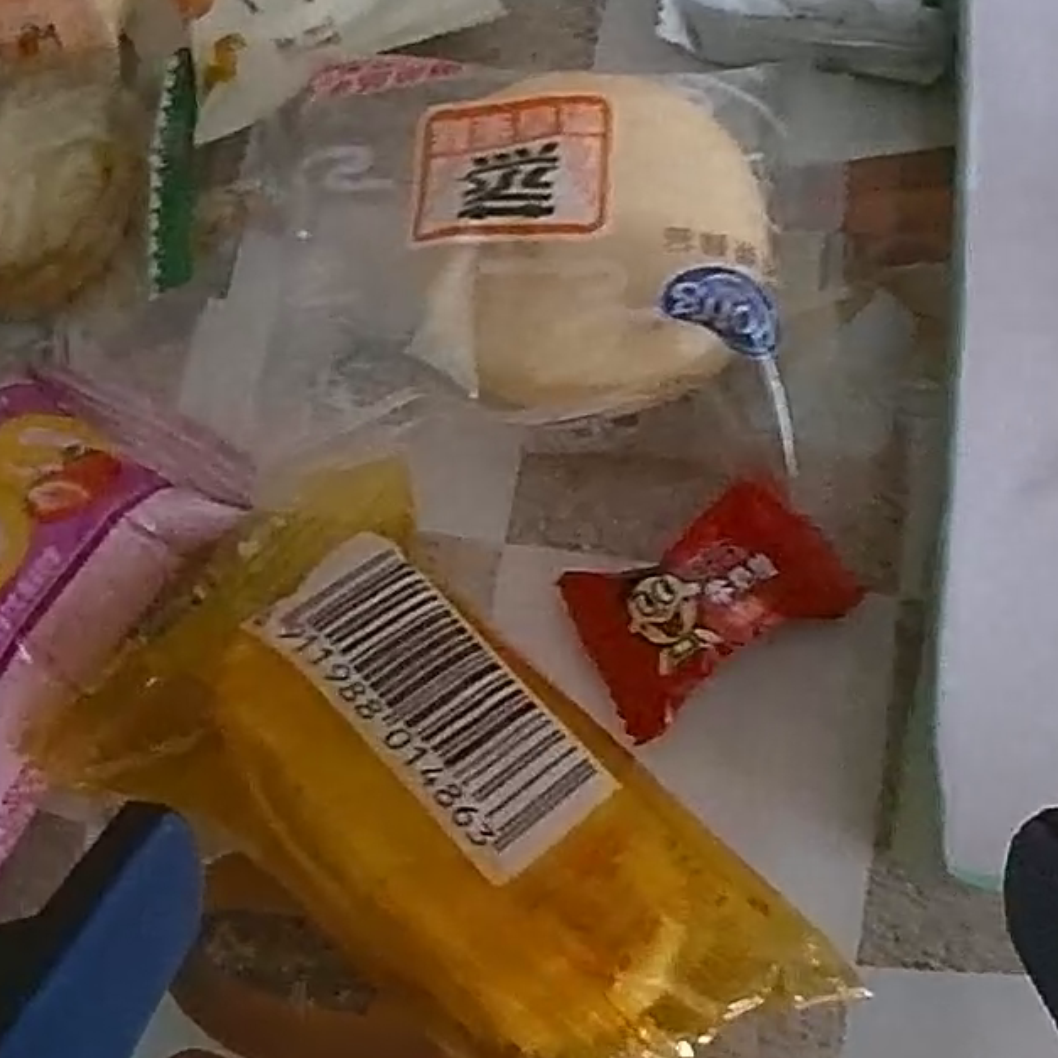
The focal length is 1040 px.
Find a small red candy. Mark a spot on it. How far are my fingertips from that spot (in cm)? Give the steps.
Where the fingertips would meet: pixel (605, 800), depth ≈ 12.9 cm
Small red candy: pixel (751, 571), depth ≈ 15.9 cm
Forward = object depth − fingertip depth = 15.9 − 12.9 = 3.0 cm
Right of the fingertips ≈ 2.3 cm
Down from the fingertips ≈ -2.8 cm
Total distance = √(forward² + right² + down²) = √(3.0² + 2.3² + (-2.8)²) = 4.7 cm
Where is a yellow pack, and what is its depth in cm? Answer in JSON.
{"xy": [480, 844], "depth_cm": 11.8}
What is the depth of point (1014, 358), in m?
0.177
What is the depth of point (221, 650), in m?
0.134
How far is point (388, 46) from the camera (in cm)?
18.7
